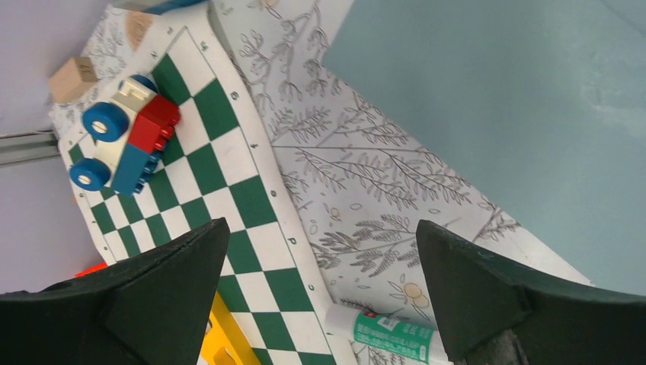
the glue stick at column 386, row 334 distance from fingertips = 9.6 cm
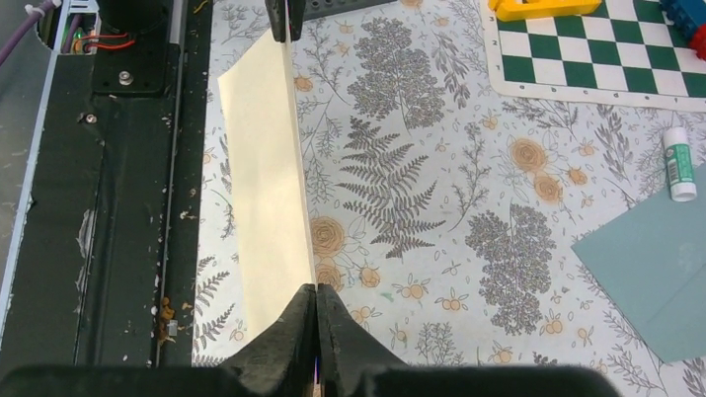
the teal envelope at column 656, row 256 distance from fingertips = 42.9 cm
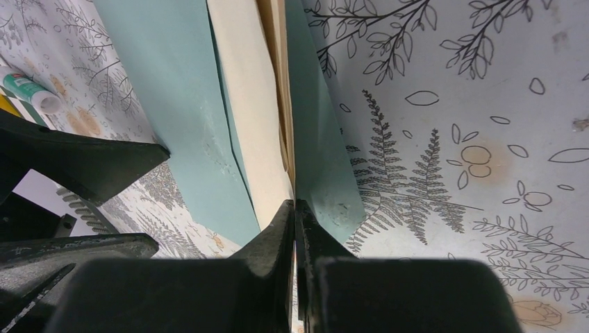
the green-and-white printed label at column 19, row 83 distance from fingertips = 31.9 cm
